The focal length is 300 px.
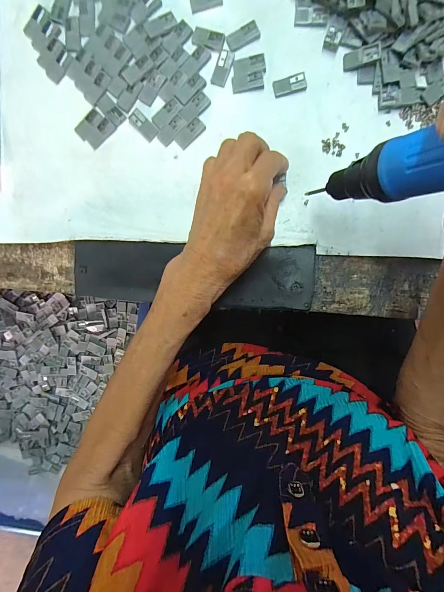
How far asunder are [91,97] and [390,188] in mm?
265

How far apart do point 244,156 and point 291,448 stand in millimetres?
228

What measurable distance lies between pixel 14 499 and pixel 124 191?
19.68 inches

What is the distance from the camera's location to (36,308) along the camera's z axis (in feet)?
1.485

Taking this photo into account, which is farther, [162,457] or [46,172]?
[46,172]

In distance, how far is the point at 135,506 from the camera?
19.0cm

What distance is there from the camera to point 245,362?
344mm

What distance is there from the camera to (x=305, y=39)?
0.261 meters

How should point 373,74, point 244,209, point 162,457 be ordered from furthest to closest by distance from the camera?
point 373,74, point 162,457, point 244,209

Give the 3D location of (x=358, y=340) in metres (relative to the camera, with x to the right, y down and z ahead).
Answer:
(0.162, 0.053, 0.358)

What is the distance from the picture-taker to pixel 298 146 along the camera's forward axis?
0.265 m

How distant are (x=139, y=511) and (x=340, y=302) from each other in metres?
0.220

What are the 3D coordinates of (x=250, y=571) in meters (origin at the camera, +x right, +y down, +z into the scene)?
(0.015, 0.144, 0.157)

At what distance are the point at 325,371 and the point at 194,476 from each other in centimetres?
17.9

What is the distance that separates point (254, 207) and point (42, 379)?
431mm

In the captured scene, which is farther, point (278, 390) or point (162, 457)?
point (278, 390)

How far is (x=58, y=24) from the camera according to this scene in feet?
0.883

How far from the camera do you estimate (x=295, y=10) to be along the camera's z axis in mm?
261

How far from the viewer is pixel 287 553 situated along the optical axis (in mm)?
171

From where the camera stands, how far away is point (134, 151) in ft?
0.897

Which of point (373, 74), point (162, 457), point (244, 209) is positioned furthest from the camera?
point (373, 74)

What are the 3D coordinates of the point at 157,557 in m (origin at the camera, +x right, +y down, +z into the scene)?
(-0.038, 0.155, 0.178)
